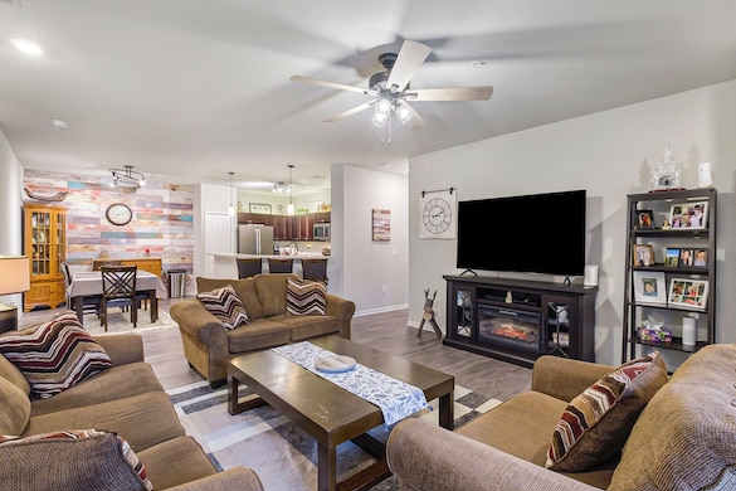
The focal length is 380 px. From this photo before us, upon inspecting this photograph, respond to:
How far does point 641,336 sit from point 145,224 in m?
8.91

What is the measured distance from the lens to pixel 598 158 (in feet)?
12.3

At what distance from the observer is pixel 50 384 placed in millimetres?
2046

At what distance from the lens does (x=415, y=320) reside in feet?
18.3

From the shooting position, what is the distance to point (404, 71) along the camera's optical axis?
2333 millimetres

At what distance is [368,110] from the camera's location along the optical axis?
3664 millimetres

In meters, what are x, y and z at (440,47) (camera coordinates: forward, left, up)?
(2.49, -0.48, 1.30)

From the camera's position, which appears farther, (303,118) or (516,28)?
(303,118)

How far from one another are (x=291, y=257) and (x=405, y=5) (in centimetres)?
488

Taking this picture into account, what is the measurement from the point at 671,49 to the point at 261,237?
7950 mm

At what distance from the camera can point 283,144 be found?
16.3 ft

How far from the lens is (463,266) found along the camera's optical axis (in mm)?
4773

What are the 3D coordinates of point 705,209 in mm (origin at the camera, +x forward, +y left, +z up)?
(2939, -2650, 281)

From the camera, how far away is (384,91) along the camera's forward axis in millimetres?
2619

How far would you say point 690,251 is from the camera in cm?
305

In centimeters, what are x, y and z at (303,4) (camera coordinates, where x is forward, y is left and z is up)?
(209, 35, 132)

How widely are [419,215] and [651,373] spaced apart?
436 cm

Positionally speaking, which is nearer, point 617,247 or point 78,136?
point 617,247

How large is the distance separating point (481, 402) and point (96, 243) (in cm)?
807

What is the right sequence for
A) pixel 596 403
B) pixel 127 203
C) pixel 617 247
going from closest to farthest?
pixel 596 403 < pixel 617 247 < pixel 127 203

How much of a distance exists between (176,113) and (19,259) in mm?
1908

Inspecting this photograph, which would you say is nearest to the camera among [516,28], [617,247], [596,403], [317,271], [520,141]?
[596,403]

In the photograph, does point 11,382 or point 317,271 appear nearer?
point 11,382
